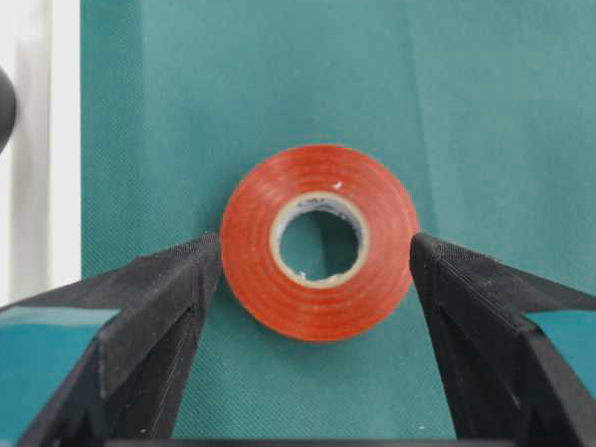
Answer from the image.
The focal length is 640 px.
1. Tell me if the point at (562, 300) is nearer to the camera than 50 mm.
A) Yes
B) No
B)
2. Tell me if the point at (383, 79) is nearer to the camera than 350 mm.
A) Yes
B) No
A)
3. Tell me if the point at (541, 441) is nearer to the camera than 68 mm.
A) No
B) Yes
A)
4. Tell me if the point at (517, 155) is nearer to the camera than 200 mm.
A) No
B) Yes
A)
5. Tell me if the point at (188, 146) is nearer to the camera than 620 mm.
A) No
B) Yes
B)
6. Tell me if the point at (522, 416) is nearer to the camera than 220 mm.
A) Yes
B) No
A)
